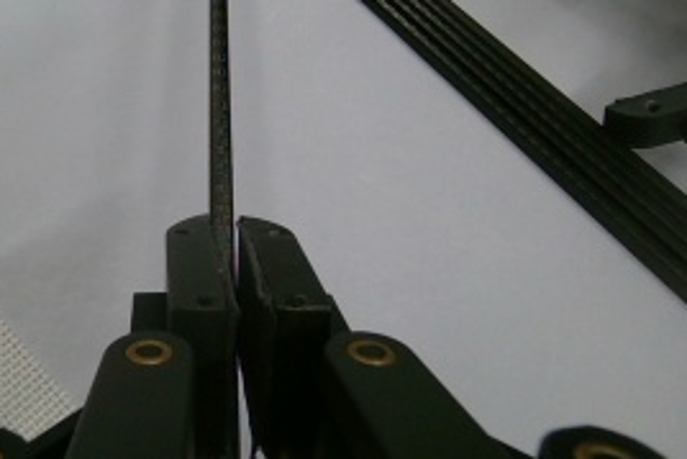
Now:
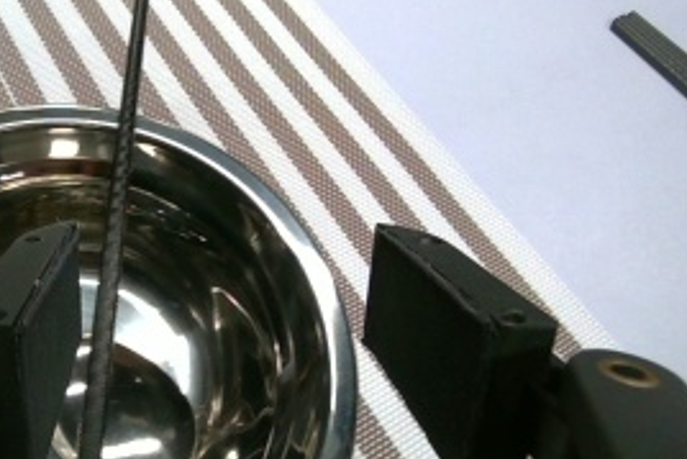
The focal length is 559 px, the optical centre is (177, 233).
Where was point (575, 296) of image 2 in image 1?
hidden
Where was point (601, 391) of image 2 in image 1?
on the gripper
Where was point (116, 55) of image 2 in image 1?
out of view
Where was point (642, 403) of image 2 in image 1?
on the gripper
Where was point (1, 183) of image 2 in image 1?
out of view
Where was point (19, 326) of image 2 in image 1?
on the gripper
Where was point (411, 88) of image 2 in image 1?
out of view
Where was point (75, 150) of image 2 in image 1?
out of view
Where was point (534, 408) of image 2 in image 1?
on the gripper
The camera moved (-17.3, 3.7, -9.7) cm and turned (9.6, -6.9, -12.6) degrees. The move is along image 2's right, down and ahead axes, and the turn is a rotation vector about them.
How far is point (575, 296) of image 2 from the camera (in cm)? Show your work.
In image 1: hidden, so can't triangulate
Estimated depth ≈ 21.9 cm
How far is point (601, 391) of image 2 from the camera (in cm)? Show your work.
In image 1: it moves with the camera, so can't triangulate
Estimated depth ≈ 6.2 cm
